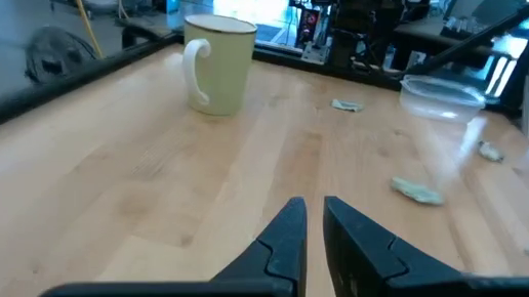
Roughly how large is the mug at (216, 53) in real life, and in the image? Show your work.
Physical size ≈ 13.4 cm
Edge pixels: (207, 112), (222, 16)
Size in the image = √((222 − 207)² + (112 − 16)²) = 97 px
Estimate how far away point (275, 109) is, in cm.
51.5
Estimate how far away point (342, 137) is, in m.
0.470
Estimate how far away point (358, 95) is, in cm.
63.2
